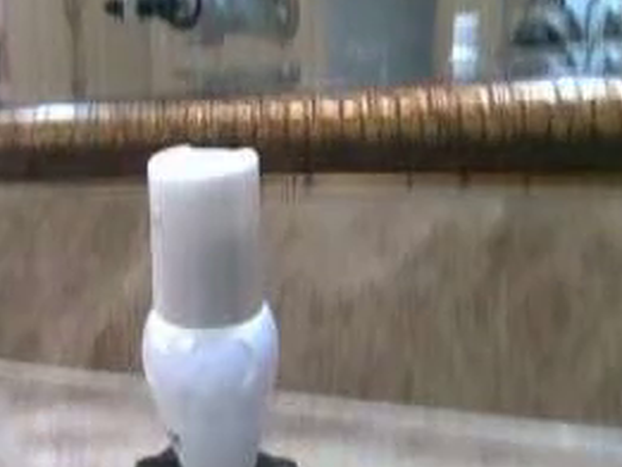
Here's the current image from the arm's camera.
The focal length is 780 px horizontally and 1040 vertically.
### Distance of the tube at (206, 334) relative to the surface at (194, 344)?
0.4 centimeters

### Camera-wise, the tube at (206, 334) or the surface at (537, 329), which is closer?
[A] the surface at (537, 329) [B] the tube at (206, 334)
[B]

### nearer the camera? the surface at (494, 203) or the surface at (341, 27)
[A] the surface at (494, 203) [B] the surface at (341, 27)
[A]

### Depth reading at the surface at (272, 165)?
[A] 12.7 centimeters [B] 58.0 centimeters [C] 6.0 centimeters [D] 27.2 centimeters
[B]

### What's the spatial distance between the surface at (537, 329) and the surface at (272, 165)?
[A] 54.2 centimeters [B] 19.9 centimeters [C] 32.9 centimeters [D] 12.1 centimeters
[B]

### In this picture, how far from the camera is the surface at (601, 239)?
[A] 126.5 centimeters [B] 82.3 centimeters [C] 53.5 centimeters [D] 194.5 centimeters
[C]

